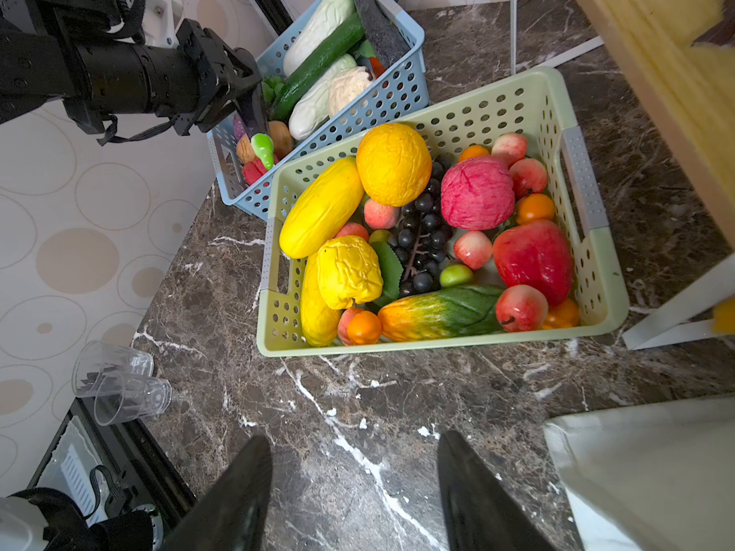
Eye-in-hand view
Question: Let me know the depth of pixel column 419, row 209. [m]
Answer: 0.315m

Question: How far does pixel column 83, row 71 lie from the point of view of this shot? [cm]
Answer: 23.2cm

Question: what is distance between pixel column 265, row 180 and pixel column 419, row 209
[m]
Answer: 0.191m

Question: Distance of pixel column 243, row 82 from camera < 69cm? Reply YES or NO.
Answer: YES

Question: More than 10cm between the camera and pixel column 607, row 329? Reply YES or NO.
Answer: YES

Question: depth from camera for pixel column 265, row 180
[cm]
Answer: 37.1cm

